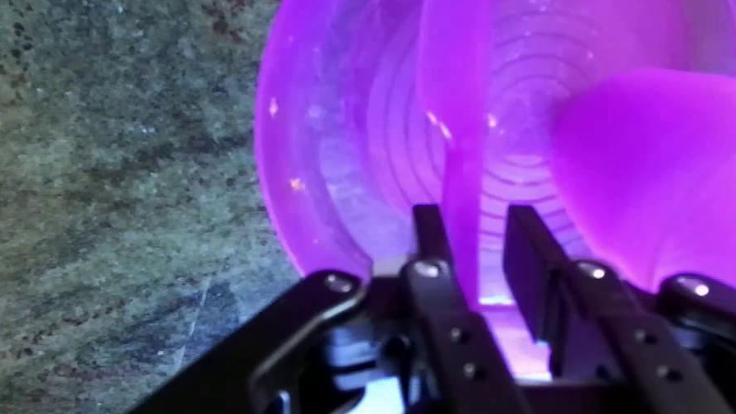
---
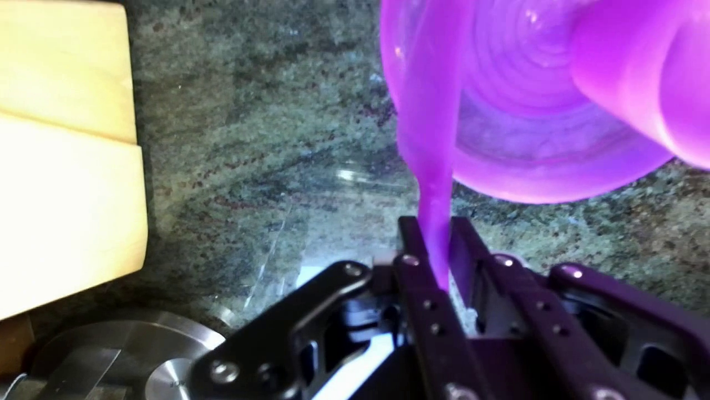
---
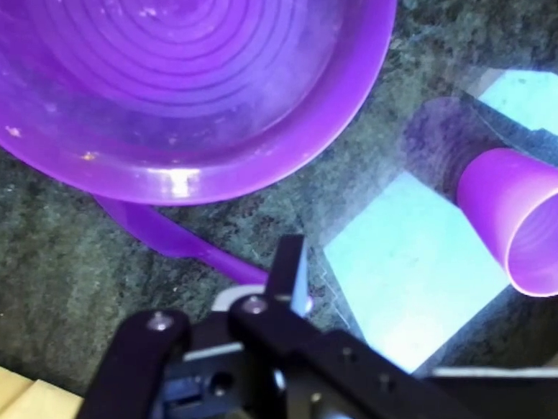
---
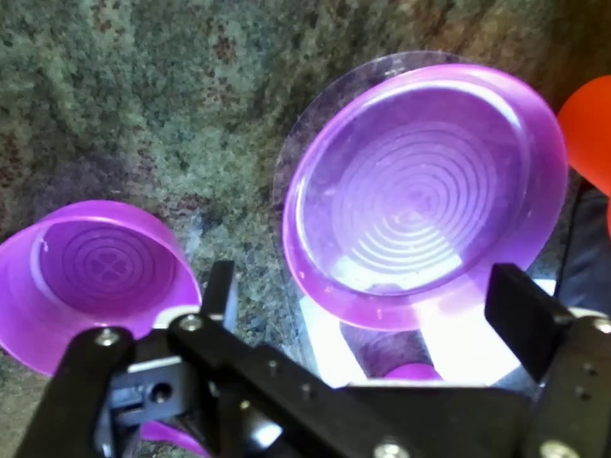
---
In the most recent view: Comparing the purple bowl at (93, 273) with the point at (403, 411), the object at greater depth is the purple bowl at (93, 273).
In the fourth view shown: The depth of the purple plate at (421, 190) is 315mm.
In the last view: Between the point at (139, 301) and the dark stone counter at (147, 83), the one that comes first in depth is the dark stone counter at (147, 83).
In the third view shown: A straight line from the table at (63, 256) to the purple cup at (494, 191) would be 260mm long.
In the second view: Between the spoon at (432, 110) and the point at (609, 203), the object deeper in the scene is the point at (609, 203).
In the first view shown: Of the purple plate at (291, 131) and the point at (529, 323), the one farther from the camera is the purple plate at (291, 131).
